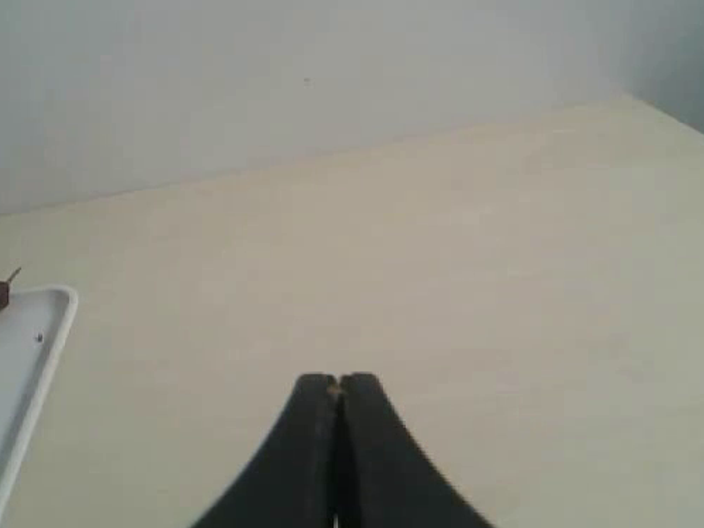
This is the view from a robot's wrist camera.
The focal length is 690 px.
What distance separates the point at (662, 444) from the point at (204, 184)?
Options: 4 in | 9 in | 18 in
18 in
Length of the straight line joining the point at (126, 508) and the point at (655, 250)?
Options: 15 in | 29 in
15 in
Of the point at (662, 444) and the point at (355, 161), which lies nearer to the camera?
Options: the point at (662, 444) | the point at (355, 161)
the point at (662, 444)
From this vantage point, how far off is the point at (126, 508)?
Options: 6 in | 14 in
14 in
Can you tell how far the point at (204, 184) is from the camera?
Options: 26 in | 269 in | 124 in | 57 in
26 in
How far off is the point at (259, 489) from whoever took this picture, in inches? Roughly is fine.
3 in.
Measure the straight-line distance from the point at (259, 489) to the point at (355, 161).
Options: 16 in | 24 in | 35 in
24 in
